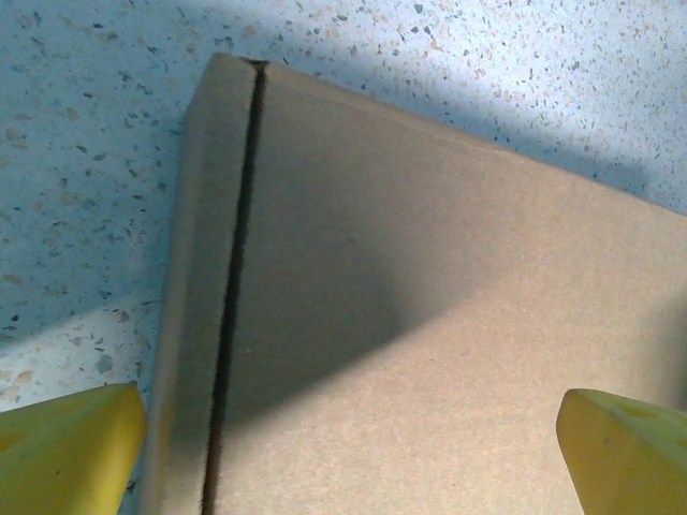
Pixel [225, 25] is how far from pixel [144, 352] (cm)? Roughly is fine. Roughly 10 cm
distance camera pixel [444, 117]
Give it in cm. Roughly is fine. Roughly 18 cm
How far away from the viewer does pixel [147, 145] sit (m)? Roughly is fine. Roughly 0.12 m
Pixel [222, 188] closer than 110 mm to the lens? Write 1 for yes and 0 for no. 1
